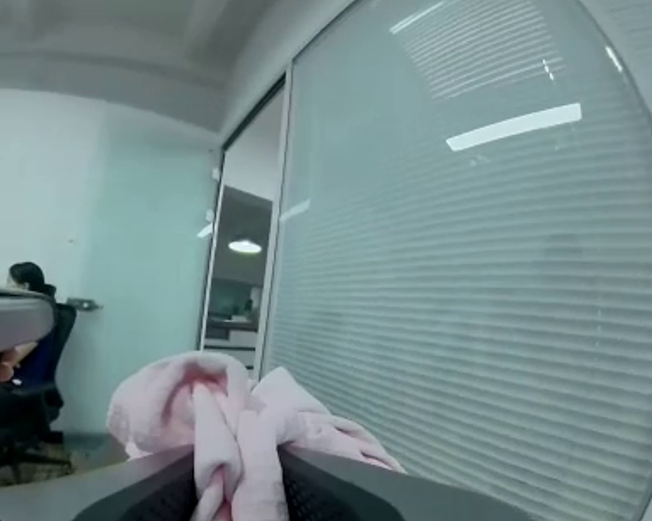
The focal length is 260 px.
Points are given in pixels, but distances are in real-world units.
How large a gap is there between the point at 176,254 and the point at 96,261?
56.1 centimetres

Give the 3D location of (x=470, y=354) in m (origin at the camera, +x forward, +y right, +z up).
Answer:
(0.472, 0.286, -0.165)

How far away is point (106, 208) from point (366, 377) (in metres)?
1.805

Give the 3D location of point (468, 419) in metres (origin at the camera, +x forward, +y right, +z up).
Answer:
(0.430, 0.291, -0.279)

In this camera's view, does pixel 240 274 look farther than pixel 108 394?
Yes

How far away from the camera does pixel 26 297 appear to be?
0.292 feet

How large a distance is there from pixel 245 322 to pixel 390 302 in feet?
6.532

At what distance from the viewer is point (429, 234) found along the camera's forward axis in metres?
0.601

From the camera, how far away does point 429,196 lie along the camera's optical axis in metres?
0.620

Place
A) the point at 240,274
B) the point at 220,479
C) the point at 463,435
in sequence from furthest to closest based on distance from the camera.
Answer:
the point at 240,274 → the point at 463,435 → the point at 220,479

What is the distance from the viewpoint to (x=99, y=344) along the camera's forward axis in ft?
3.835

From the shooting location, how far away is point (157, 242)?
1534 mm

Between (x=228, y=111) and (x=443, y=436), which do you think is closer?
(x=443, y=436)

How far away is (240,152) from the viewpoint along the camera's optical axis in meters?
2.186

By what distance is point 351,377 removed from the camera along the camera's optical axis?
649mm

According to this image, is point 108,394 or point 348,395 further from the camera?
point 108,394

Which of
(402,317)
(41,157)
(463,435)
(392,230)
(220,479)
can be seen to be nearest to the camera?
(220,479)

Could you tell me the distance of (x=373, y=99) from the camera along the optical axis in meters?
0.805

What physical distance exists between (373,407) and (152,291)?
1586mm

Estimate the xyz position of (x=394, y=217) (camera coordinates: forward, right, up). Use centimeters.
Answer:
(68.1, 17.2, 11.0)

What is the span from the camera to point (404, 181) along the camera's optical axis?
0.677 m

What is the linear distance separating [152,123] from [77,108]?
57.0 cm

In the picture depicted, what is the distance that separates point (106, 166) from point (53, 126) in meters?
0.506
